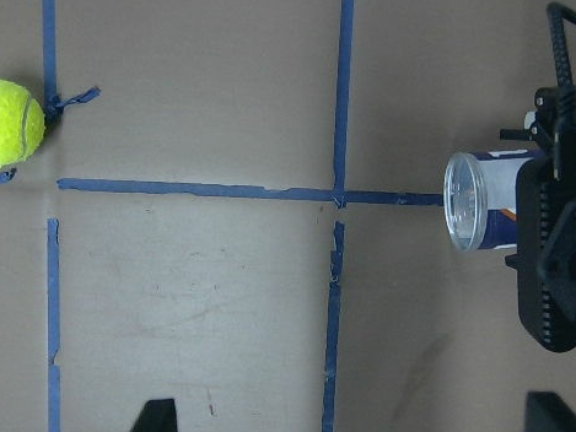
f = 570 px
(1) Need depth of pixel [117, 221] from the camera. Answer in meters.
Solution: 0.483
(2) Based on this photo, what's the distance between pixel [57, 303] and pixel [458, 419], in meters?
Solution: 0.364
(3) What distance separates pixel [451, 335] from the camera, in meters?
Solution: 0.490
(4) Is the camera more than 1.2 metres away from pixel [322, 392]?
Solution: no
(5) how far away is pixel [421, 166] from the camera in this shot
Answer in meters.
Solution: 0.469
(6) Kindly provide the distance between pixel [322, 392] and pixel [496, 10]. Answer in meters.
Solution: 0.352
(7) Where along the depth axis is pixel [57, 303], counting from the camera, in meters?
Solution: 0.495
